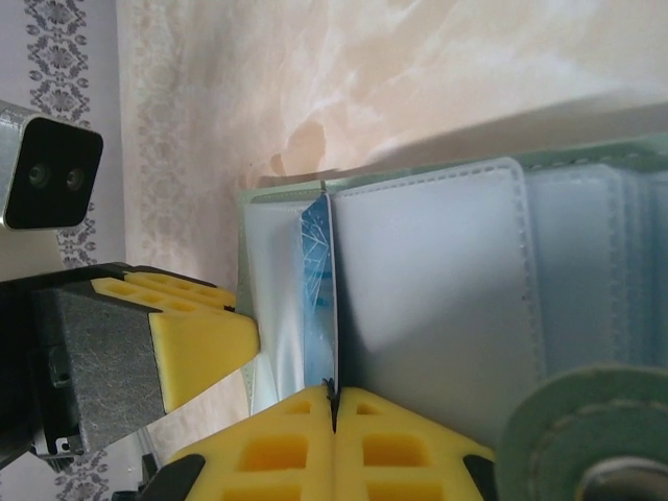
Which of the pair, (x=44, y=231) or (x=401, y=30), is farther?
(x=44, y=231)

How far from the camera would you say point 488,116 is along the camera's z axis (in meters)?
0.077

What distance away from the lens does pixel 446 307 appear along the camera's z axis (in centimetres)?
7.5

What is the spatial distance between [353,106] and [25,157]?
4.60 inches

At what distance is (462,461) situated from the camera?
6.1cm

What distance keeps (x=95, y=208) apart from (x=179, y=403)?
1.852 ft

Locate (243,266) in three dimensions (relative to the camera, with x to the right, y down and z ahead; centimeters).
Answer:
(-3.8, 0.5, 17.2)

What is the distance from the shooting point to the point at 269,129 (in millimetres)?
159

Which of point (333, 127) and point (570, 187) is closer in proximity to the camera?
point (570, 187)

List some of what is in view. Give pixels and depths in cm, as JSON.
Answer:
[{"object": "card", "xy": [317, 273], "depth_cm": 10.6}]

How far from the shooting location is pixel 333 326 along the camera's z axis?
9.7 cm

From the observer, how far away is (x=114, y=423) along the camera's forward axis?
0.140 meters

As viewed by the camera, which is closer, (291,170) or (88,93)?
(291,170)

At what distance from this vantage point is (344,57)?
115 mm

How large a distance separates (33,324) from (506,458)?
0.513 ft

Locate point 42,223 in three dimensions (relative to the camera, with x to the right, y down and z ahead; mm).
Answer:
(-113, -12, 158)

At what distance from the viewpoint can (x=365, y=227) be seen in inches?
3.75

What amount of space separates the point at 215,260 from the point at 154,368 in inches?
3.78
